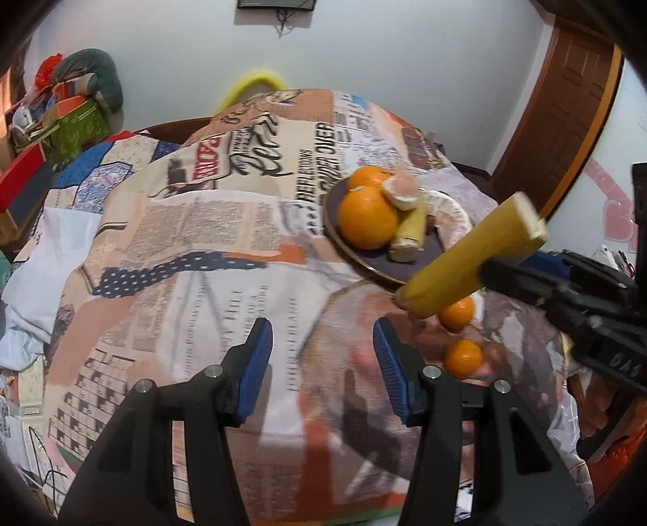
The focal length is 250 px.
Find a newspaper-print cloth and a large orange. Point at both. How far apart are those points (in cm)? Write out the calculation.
Newspaper-print cloth: pixel (194, 243), depth ≈ 21.8 cm
Large orange: pixel (367, 217), depth ≈ 22.6 cm
Difference in the image plane ≈ 16.7 cm
Depth difference = 22.6 - 21.8 = 0.8 cm
Total distance = √(difference in the image plane² + depth difference²) = √(16.7² + 0.8²) = 16.7 cm
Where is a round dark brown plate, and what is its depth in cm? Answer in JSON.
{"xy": [356, 259], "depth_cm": 23.3}
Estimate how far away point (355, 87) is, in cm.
126.5
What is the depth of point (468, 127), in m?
1.60
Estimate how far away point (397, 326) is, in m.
0.21
